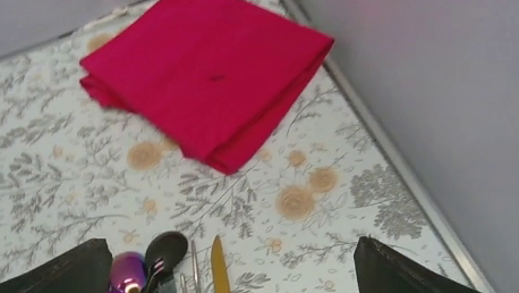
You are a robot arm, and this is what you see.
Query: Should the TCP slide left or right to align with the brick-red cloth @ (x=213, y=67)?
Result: It's left for the brick-red cloth.
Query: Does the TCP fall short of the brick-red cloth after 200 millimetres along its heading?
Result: yes
